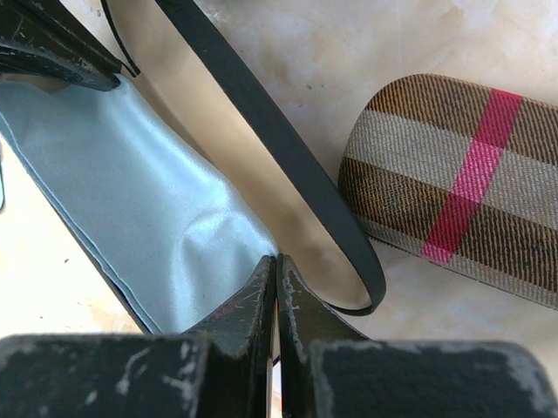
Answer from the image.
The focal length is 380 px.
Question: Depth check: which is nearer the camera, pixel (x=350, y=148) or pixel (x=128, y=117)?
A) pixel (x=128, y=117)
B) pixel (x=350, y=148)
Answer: B) pixel (x=350, y=148)

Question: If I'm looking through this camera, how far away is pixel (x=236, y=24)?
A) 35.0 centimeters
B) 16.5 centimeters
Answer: B) 16.5 centimeters

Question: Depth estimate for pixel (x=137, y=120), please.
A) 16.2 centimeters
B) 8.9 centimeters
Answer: A) 16.2 centimeters

